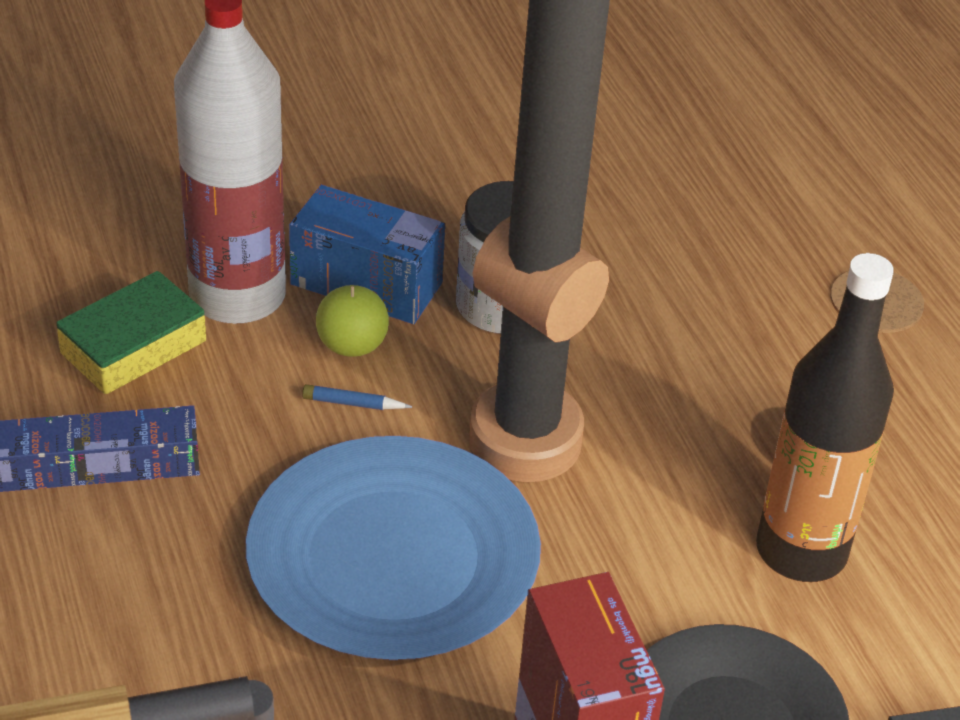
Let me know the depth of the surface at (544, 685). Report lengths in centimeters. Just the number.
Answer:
130
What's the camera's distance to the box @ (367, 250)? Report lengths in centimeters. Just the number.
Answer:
172
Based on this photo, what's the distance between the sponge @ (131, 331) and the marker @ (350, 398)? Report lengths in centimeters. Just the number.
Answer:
20
